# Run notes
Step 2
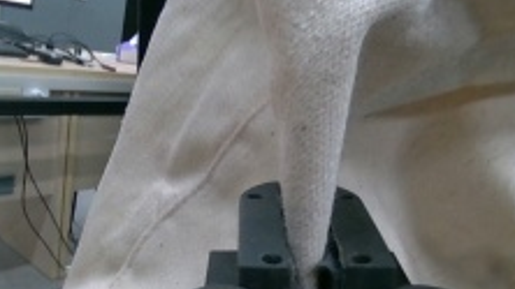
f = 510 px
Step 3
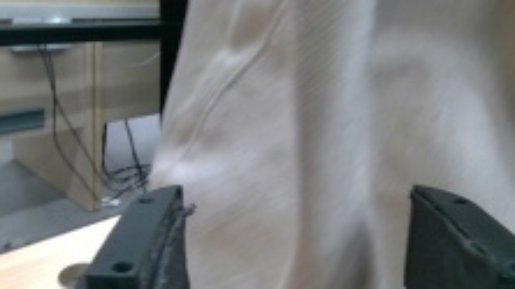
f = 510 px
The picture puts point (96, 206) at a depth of 5.7 feet.
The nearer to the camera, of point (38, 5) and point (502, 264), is point (502, 264).
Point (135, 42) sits 5.5 feet from the camera.
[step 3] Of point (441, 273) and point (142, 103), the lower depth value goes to point (441, 273).
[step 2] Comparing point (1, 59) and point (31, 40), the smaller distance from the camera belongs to point (1, 59).
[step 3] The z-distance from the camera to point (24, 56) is 4.7 feet.
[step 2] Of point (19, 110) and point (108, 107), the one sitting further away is point (108, 107).
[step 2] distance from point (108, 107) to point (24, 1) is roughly 2.0 feet
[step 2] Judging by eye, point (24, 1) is 5.7 feet from the camera.
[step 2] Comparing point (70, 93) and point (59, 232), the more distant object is point (59, 232).
